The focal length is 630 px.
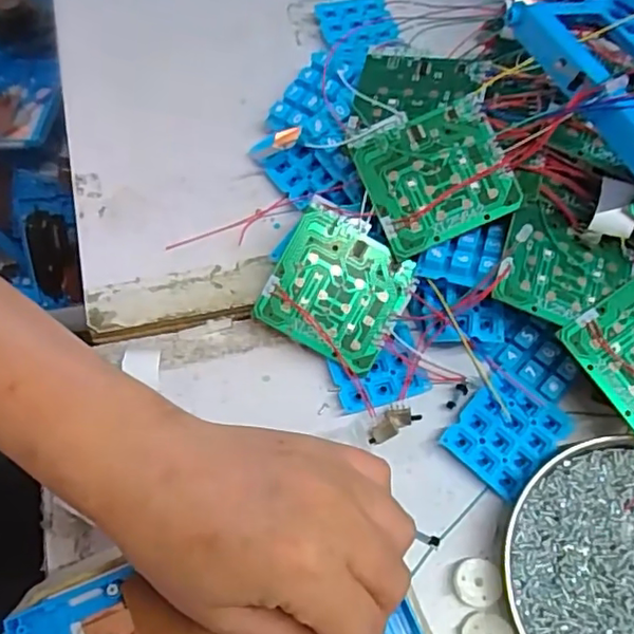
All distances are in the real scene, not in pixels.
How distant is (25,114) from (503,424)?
704 mm

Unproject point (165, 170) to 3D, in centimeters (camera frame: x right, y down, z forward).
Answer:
(-9.7, -9.2, 40.7)

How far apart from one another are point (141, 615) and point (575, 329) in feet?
0.816

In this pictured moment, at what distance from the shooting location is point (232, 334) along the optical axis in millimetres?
366

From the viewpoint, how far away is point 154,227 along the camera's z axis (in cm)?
38.5

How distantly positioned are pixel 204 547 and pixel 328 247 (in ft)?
0.616

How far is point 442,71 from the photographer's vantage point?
1.239 feet

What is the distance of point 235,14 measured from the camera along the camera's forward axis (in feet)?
1.588

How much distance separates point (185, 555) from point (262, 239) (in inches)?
8.39

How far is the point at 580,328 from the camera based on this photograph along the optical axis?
1.058 ft

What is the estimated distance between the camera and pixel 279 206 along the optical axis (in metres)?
0.387

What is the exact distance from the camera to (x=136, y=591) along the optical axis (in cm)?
26.2

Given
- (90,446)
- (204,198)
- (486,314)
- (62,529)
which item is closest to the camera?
(90,446)

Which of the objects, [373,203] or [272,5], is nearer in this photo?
[373,203]

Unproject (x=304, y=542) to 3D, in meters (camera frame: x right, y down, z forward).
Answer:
(-0.004, 0.077, 0.206)

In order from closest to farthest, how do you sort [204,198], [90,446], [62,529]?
[90,446]
[62,529]
[204,198]

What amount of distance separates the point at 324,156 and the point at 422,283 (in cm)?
9.8

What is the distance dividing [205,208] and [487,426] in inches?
8.28

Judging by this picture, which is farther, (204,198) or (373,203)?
(204,198)

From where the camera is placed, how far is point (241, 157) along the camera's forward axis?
410mm

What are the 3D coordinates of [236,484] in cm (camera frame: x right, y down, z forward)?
(-2.9, 6.0, 22.0)

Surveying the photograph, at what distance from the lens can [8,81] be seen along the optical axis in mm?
792
